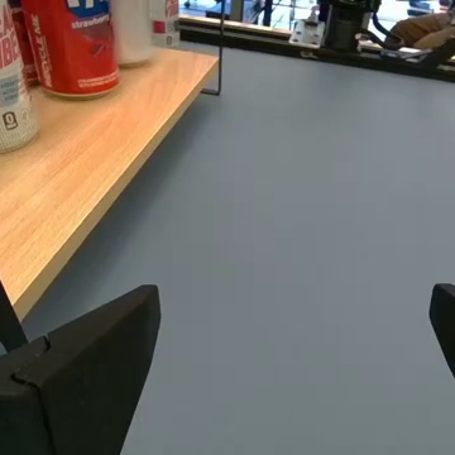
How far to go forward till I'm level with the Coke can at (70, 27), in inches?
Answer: The Coke can at (70, 27): 10.1in.
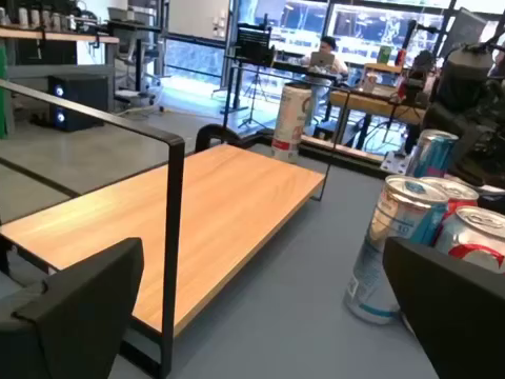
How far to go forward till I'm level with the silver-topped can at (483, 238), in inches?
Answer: The silver-topped can at (483, 238): 6.1in.
